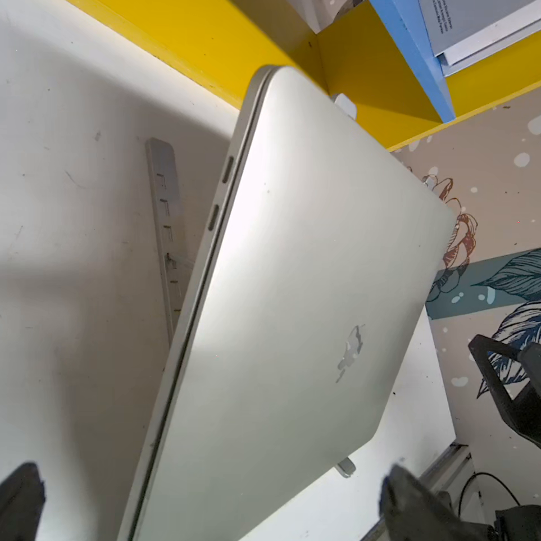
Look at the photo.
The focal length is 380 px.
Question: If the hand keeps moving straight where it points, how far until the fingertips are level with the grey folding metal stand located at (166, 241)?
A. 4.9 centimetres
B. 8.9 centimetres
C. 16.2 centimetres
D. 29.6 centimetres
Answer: C. 16.2 centimetres

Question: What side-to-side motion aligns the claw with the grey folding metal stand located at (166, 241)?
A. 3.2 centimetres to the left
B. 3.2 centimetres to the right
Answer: A. 3.2 centimetres to the left

